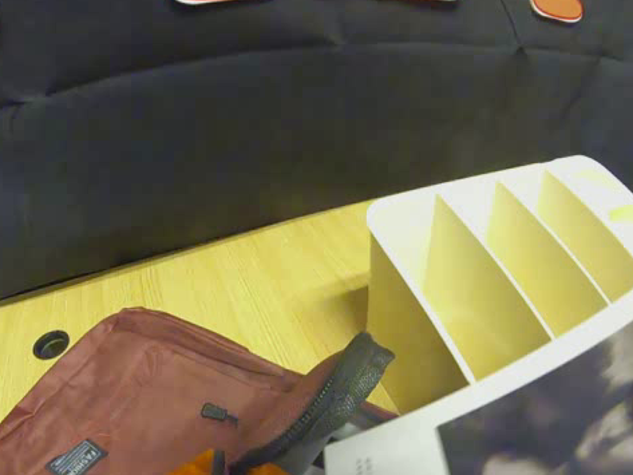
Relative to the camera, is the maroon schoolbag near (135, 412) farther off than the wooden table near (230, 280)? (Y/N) N.
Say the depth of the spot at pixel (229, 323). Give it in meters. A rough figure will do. Maybe 0.52 m.
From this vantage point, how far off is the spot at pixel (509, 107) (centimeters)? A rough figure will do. About 68 cm.
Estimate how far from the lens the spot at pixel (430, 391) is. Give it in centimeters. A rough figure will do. Estimated at 34 cm.
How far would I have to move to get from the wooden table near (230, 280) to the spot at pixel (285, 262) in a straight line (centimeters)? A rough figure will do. The distance is about 8 cm.
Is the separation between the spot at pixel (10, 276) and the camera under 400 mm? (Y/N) N.
